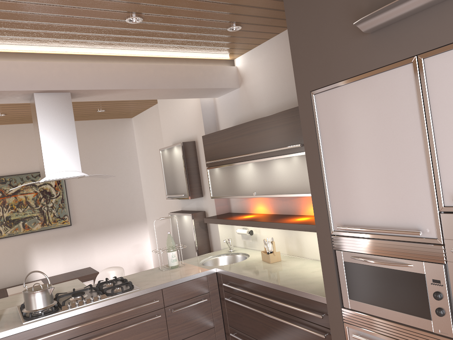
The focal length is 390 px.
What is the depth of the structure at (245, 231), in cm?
373.4
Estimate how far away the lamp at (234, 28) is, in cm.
280.8
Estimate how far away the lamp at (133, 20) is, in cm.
241.1
